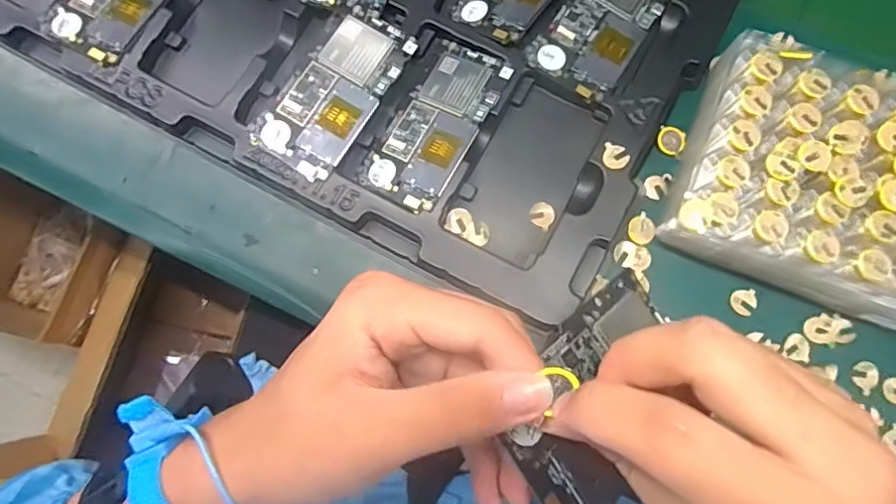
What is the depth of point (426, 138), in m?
0.40
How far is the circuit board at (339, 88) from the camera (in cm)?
40.4
